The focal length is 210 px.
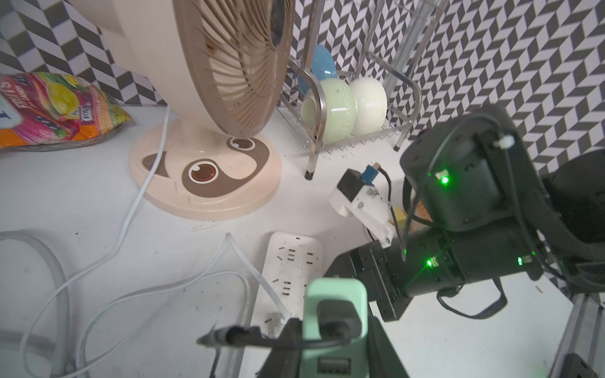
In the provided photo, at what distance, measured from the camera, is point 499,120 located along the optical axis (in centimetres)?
12.8

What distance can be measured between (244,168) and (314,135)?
5.06 inches

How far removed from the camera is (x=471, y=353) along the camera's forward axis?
0.993 feet

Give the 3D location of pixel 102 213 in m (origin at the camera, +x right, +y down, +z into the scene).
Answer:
(-0.268, 0.026, 0.274)

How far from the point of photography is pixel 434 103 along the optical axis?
0.652 metres

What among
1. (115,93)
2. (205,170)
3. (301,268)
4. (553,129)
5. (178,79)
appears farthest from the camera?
(553,129)

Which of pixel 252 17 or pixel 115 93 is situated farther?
pixel 115 93

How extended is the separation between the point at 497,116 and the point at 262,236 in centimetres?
28.3

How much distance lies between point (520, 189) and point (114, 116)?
0.481 metres

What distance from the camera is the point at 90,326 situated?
0.206 metres

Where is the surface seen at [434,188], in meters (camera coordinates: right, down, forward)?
(0.089, -0.003, 0.149)

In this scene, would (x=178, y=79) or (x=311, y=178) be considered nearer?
(x=178, y=79)

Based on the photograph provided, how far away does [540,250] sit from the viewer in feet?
0.468

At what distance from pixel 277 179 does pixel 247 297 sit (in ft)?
0.602

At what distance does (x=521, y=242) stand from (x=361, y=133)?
335 millimetres

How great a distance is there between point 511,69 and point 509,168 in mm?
589

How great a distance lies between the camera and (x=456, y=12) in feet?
1.803

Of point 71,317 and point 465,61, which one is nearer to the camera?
point 71,317

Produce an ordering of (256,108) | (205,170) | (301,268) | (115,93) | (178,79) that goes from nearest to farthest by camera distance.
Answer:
1. (178,79)
2. (256,108)
3. (301,268)
4. (205,170)
5. (115,93)

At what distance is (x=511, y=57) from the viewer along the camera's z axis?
500 millimetres

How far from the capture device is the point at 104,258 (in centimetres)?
24.2

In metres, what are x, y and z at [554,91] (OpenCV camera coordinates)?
(0.543, -0.211, 0.467)

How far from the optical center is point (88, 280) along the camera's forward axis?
0.228 meters
